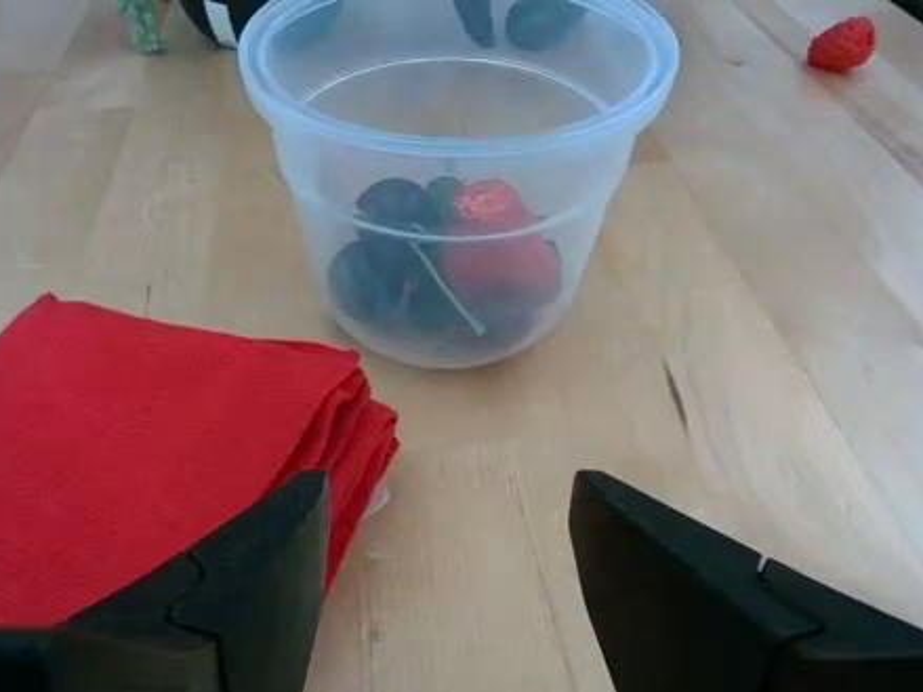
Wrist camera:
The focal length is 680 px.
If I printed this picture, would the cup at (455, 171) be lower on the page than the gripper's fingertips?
No.

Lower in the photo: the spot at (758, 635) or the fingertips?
In the photo, the spot at (758, 635) appears lower than the fingertips.

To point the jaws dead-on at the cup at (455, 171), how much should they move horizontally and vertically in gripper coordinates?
In the gripper frame, pointing the fingers straight at the cup at (455, 171) calls for a shift of 0.4 centimetres right and 4.9 centimetres up.

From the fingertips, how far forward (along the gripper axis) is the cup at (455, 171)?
Along where the gripper points, the separation between its tips and the cup at (455, 171) is 6.3 centimetres.

